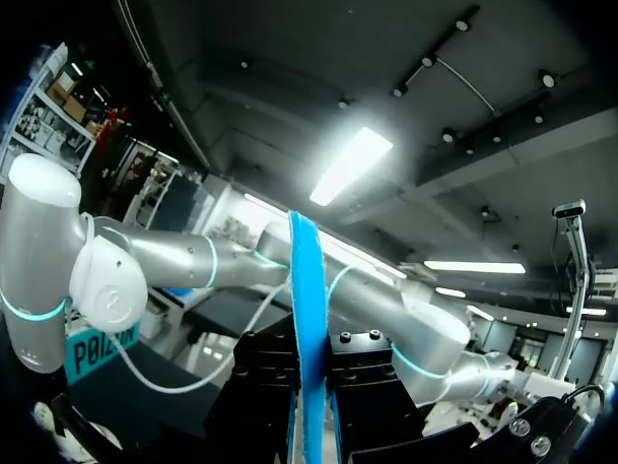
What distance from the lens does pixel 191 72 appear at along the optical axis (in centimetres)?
219.9

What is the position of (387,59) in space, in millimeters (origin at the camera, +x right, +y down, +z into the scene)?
(686, -1549, 1357)

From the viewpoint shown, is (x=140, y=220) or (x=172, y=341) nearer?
(x=172, y=341)

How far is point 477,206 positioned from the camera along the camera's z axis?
246.6 cm

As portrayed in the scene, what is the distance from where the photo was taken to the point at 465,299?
197.36 inches

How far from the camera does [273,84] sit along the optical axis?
231.4cm

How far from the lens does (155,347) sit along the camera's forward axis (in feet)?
3.424

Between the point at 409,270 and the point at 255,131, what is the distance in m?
4.607

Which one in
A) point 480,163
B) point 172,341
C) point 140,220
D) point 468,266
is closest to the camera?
point 172,341

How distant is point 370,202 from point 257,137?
2.378 metres

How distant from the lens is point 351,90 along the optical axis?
6.350 feet

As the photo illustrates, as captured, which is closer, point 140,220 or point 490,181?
point 490,181

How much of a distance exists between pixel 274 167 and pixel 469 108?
3.751 meters

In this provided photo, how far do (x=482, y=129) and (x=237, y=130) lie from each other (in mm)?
3919

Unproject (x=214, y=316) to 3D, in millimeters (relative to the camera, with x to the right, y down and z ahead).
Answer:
(-645, 569, 1282)

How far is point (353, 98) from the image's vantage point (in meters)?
2.028

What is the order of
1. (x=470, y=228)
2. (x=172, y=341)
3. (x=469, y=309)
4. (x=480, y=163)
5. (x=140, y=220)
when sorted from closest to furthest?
(x=172, y=341) → (x=480, y=163) → (x=470, y=228) → (x=140, y=220) → (x=469, y=309)

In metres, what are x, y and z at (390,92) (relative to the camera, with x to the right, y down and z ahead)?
(0.804, -1.400, 1.711)

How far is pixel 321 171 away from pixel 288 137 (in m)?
0.828

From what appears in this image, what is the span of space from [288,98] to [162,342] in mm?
2998

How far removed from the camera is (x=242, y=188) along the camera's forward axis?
492.7 cm

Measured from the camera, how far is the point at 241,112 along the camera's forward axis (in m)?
3.115

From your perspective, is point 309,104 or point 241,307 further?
point 309,104
